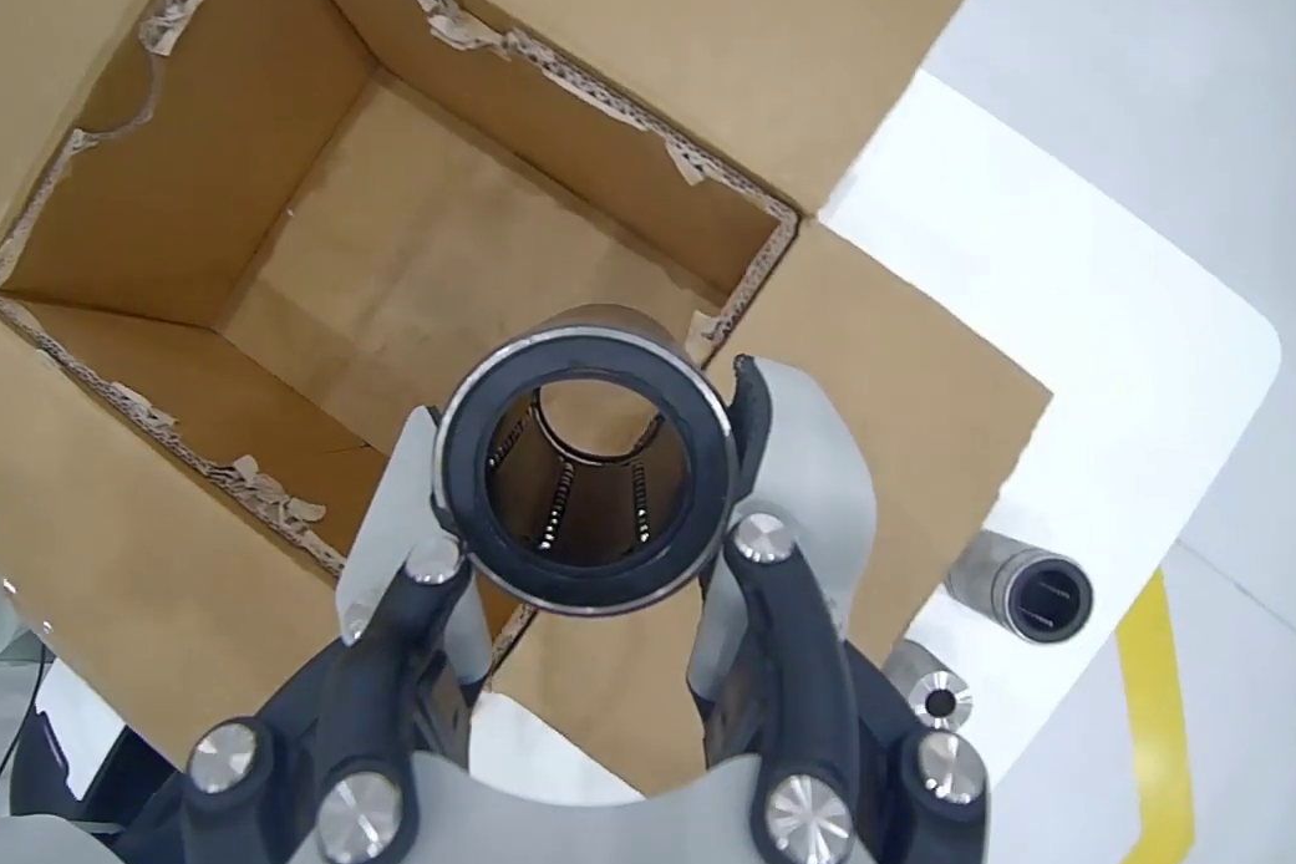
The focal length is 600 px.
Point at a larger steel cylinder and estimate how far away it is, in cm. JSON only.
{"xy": [589, 504], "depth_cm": 12.3}
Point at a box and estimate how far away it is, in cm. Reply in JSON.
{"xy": [258, 145], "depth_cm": 35.2}
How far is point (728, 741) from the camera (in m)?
0.08
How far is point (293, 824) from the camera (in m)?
0.07
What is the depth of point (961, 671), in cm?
38.2
